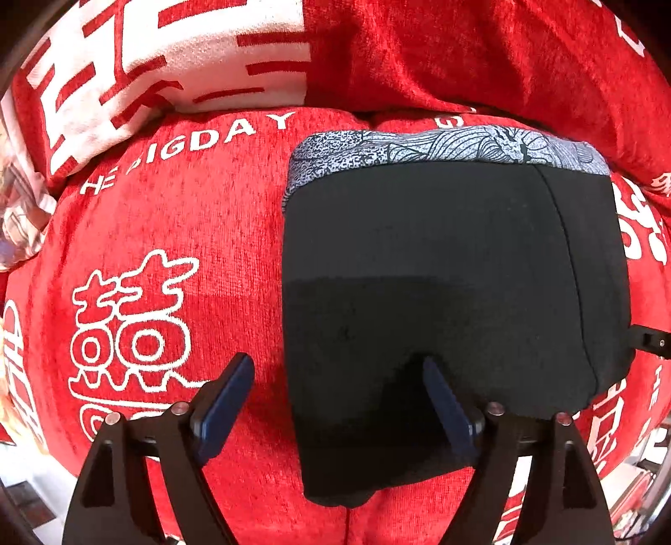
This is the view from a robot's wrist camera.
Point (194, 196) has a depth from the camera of 7.4 inches.
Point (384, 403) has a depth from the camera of 4.4 inches.
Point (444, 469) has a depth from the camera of 3.8 inches.
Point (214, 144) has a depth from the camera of 8.0 inches.
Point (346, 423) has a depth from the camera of 4.4 inches.
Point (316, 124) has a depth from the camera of 8.5 inches.
